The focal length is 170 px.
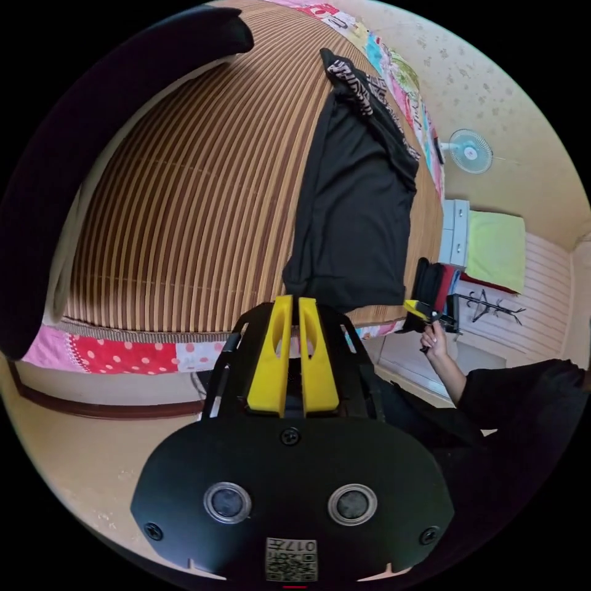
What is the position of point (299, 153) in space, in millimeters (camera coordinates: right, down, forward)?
(3, -214, 195)

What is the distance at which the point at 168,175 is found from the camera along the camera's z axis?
0.12 m

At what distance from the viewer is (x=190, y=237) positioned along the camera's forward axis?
0.511ft

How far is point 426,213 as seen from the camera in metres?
0.71

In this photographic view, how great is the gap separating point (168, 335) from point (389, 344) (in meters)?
3.36

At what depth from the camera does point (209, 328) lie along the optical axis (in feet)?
0.65

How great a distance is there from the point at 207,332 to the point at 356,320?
348mm

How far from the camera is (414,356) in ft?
8.09

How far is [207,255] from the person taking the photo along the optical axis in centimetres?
17.3

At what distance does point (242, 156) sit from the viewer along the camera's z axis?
15.4 centimetres

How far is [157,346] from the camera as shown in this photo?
162 mm

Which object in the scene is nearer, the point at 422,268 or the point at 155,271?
the point at 155,271

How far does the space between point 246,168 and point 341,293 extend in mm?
270

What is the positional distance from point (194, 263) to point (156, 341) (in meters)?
0.10

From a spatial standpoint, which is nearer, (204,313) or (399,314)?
(204,313)

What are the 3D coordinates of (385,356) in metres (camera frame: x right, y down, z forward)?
(1.652, 0.998, 2.911)

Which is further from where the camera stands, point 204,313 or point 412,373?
point 412,373

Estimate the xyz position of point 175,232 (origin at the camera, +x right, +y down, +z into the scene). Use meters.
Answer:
(-0.125, -0.072, 0.144)

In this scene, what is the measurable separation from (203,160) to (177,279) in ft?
0.44

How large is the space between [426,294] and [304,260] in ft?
2.83

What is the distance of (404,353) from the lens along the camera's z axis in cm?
261.9

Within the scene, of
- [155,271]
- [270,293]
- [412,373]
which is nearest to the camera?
[155,271]

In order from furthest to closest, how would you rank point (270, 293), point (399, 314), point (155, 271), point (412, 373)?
point (412, 373) > point (399, 314) > point (270, 293) > point (155, 271)
